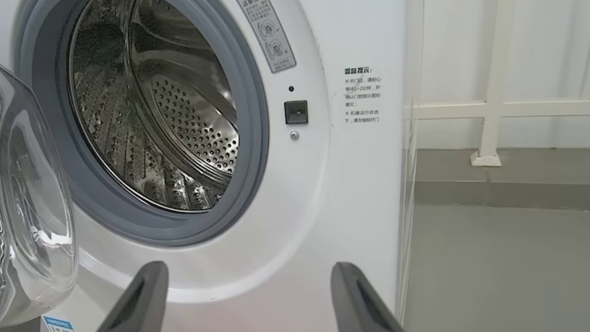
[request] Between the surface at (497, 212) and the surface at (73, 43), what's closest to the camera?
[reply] surface at (73, 43)
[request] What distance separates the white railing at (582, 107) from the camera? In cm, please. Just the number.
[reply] 124.1
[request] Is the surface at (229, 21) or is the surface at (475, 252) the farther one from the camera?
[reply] surface at (475, 252)
